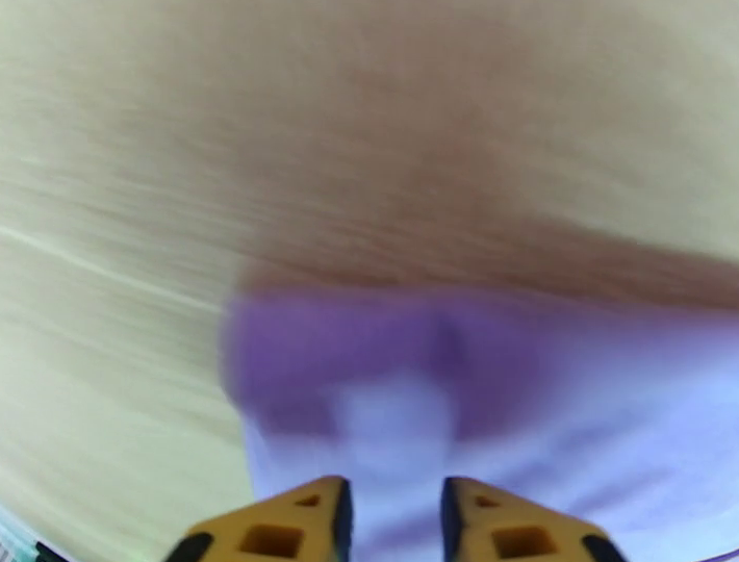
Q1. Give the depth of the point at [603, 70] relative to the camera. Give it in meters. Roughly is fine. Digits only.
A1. 0.06

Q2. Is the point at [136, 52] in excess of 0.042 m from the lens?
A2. Yes

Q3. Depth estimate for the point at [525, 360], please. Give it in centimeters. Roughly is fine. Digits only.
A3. 9

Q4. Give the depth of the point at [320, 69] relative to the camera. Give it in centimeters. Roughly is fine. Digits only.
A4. 7

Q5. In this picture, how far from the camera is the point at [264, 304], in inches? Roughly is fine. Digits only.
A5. 4

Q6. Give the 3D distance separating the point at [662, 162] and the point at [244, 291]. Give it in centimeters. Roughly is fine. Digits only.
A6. 9

